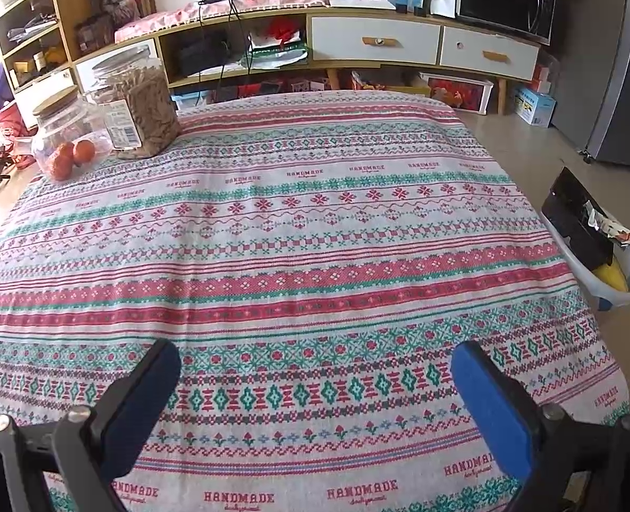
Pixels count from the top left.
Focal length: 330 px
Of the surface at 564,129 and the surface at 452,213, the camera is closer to the surface at 452,213.
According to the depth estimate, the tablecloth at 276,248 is eleven inches from the camera.
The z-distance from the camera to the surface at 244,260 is eleven inches.
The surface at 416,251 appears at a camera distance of eleven inches.
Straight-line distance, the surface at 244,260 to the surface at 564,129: sixty-two inches.
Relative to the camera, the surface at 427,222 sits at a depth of twelve inches.
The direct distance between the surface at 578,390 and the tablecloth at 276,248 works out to eleven inches.
